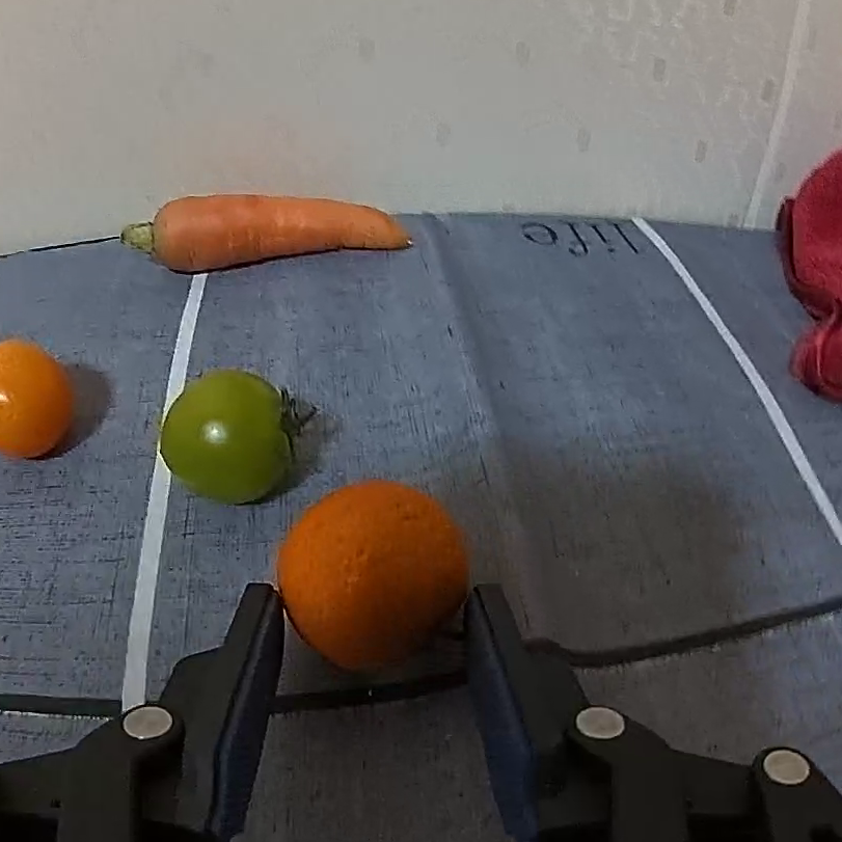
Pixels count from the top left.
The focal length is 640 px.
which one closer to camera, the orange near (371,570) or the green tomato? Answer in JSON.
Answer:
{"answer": "orange"}
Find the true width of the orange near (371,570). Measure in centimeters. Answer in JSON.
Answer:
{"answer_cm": 3.5}
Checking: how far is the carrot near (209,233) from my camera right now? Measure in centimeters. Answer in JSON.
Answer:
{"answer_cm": 22.5}
